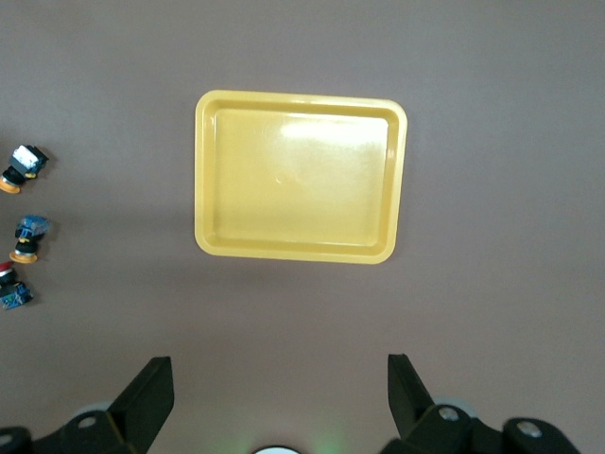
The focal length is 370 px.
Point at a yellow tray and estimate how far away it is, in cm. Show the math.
Location: (298, 180)
Opposite edges: (195, 171), (401, 183)
Apparent size = √((401 - 195)² + (183 - 171)²) = 206 px
Physical size ≈ 33.2 cm
Distance from the camera = focal length · physical size / apparent size = 370 · 33.2 / 206 = 59.6 cm
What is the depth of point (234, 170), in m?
0.613
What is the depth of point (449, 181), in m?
0.606
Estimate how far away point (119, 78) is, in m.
0.589
